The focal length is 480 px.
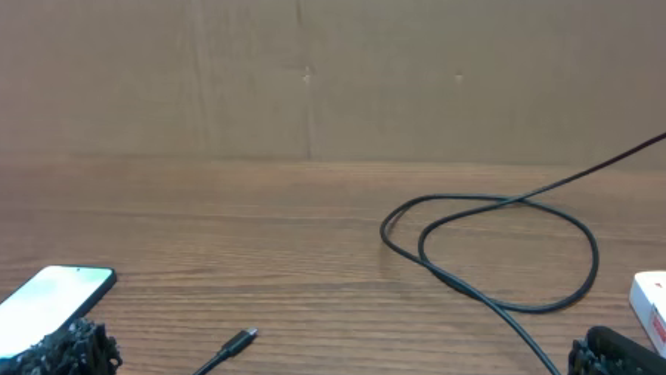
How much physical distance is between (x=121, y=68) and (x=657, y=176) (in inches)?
27.49

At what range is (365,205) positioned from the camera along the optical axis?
1.744 feet

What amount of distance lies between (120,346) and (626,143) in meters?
0.578

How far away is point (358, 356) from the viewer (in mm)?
338

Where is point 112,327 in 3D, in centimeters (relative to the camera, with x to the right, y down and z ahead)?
(-17.3, 11.0, 38.4)

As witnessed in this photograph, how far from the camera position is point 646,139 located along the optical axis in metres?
0.557

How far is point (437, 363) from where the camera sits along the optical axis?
32.6 cm

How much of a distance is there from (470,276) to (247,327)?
7.40 inches

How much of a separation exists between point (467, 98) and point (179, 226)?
1.207 ft

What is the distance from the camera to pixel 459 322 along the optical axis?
0.360m

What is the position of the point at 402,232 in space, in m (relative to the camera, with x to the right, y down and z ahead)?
(0.069, 0.045, 0.476)

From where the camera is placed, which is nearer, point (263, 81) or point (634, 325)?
point (634, 325)

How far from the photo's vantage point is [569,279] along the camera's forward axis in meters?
0.392

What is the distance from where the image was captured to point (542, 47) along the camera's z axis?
0.539 meters

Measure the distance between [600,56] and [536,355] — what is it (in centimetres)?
37.3

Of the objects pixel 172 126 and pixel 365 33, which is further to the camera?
pixel 172 126

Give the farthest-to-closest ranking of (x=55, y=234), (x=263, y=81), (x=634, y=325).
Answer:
(x=263, y=81) > (x=55, y=234) > (x=634, y=325)

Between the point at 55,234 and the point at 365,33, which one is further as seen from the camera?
the point at 365,33

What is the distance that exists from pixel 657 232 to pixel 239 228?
1.349 ft

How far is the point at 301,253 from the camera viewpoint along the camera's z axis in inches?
17.96

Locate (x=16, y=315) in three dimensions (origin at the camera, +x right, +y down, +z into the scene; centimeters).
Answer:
(-25.6, 10.4, 39.7)

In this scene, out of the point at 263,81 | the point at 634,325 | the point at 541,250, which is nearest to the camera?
the point at 634,325

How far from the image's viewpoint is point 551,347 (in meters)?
0.331
